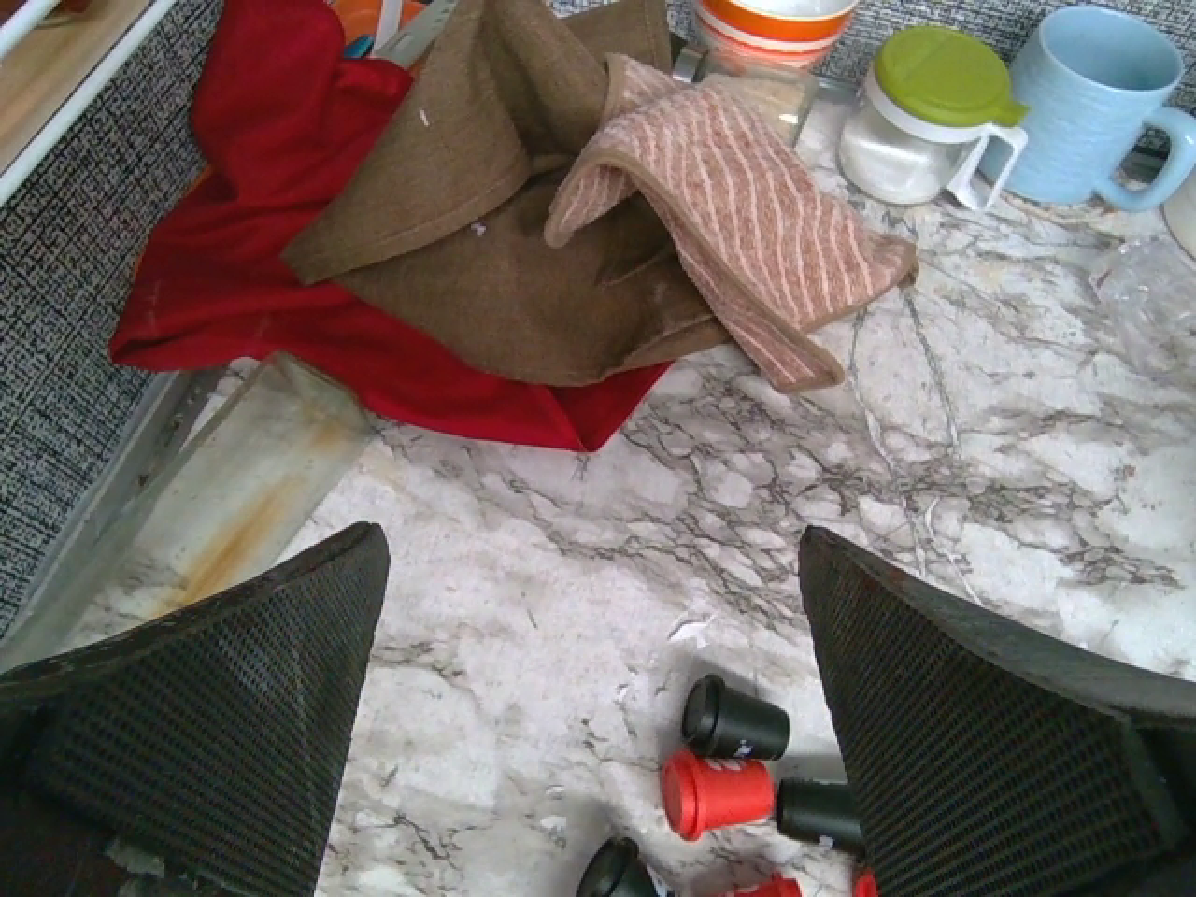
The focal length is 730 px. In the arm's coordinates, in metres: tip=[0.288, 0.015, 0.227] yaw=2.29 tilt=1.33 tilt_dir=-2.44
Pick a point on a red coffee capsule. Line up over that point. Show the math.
Red coffee capsule: pixel (707, 793)
Where the gripper would land: (543, 693)
Offset right in the image ≈ 0.070 m
Offset up in the image ≈ -0.044 m
Image right, in the arm's axes = (cos(yaw), sin(yaw)) = (cos(2.29), sin(2.29)) = (-0.659, 0.752)
Image up, in the arm's axes = (-sin(yaw), cos(yaw)) = (-0.752, -0.659)
Move = offset right * image right + offset up * image up = 0.070 * (-0.659, 0.752) + (-0.044) * (-0.752, -0.659) = (-0.013, 0.082) m
Goal = tip + move = (0.288, 0.015) + (-0.013, 0.082) = (0.275, 0.097) m
Length of the move = sqrt((-0.013)^2 + 0.082^2) = 0.083 m
Lined up before the move (within 0.02 m)? 0.083 >= 0.02, so no
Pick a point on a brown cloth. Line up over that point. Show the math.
Brown cloth: pixel (782, 260)
Where the gripper would land: (543, 693)
Offset right in the image ≈ 0.125 m
Offset up in the image ≈ 0.228 m
Image right, in the arm's axes = (cos(yaw), sin(yaw)) = (cos(2.29), sin(2.29)) = (-0.659, 0.752)
Image up, in the arm's axes = (-sin(yaw), cos(yaw)) = (-0.752, -0.659)
Move = offset right * image right + offset up * image up = 0.125 * (-0.659, 0.752) + 0.228 * (-0.752, -0.659) = (-0.254, -0.056) m
Goal = tip + move = (0.288, 0.015) + (-0.254, -0.056) = (0.034, -0.041) m
Length of the move = sqrt((-0.254)^2 + (-0.056)^2) = 0.260 m
Lined up before the move (within 0.02 m)? 0.260 >= 0.02, so no
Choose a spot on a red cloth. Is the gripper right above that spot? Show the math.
Red cloth: pixel (288, 113)
Where the gripper would land: (543, 693)
Offset right in the image ≈ -0.165 m
Offset up in the image ≈ 0.326 m
Image right, in the arm's axes = (cos(yaw), sin(yaw)) = (cos(2.29), sin(2.29)) = (-0.659, 0.752)
Image up, in the arm's axes = (-sin(yaw), cos(yaw)) = (-0.752, -0.659)
Move = offset right * image right + offset up * image up = -0.165 * (-0.659, 0.752) + 0.326 * (-0.752, -0.659) = (-0.136, -0.339) m
Goal = tip + move = (0.288, 0.015) + (-0.136, -0.339) = (0.152, -0.324) m
Length of the move = sqrt((-0.136)^2 + (-0.339)^2) = 0.365 m
Lined up (within 0.02 m)? 0.365 >= 0.02, so no
